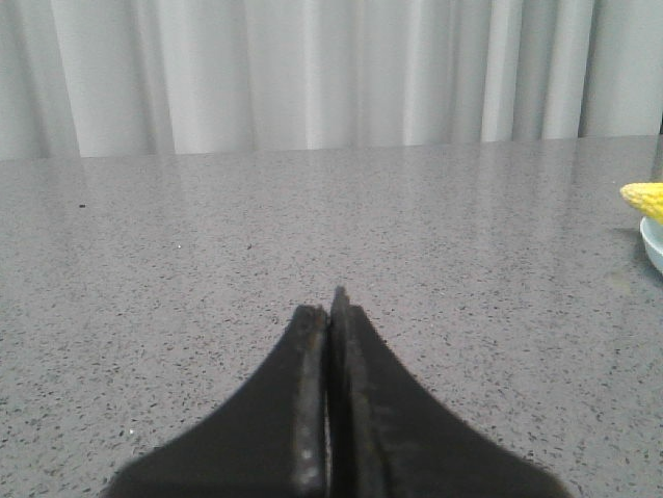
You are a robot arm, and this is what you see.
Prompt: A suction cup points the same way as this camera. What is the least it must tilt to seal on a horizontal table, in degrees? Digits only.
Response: 66

